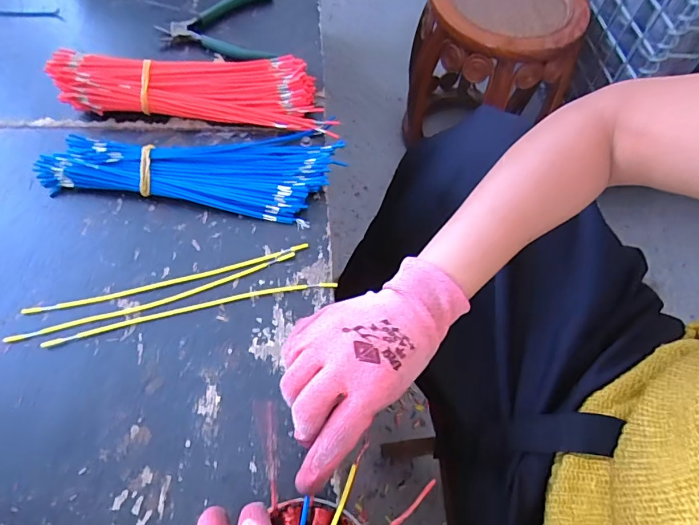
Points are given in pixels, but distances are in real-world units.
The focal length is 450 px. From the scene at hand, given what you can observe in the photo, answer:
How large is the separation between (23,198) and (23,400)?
185 millimetres

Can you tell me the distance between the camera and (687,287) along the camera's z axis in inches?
39.89

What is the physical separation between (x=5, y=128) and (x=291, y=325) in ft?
1.14

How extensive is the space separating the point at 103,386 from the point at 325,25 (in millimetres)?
1352

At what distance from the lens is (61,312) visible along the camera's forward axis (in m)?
0.36

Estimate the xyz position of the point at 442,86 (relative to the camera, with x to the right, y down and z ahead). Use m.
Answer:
(0.246, -0.468, 1.203)

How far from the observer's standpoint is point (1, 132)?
436 mm

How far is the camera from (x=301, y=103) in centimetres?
45.8

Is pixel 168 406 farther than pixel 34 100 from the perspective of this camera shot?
No

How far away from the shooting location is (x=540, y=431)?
0.40 m

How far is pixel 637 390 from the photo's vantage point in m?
0.38

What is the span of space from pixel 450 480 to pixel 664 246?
0.84 m

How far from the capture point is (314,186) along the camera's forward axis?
0.42 meters

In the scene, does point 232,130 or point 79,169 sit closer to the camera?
point 79,169

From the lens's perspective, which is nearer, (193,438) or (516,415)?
(193,438)

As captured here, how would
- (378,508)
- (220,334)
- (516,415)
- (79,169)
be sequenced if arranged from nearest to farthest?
(220,334) → (79,169) → (516,415) → (378,508)

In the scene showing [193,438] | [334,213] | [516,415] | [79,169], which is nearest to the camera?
[193,438]

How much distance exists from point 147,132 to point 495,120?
34.7cm

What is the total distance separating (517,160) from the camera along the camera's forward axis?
343 mm

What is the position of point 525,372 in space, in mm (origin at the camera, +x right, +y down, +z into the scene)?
(175, 109, 448)

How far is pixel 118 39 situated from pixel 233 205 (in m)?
0.28

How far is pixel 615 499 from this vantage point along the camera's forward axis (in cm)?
31.2

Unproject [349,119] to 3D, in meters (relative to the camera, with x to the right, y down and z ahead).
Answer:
(0.001, -0.381, 1.206)
